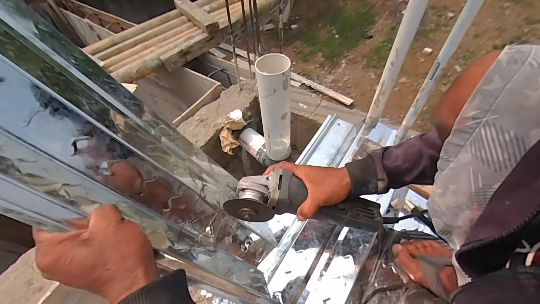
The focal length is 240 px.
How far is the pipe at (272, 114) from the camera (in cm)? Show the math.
Endpoints: (272, 53), (273, 160)
Real size ~ 28.2 cm
Size in pixels = sqrt((273 - 272)**2 + (160 - 53)**2) = 107 px
Depth = focal length * real size / size in pixels = 240 * 28.2 / 107 = 63.3 cm
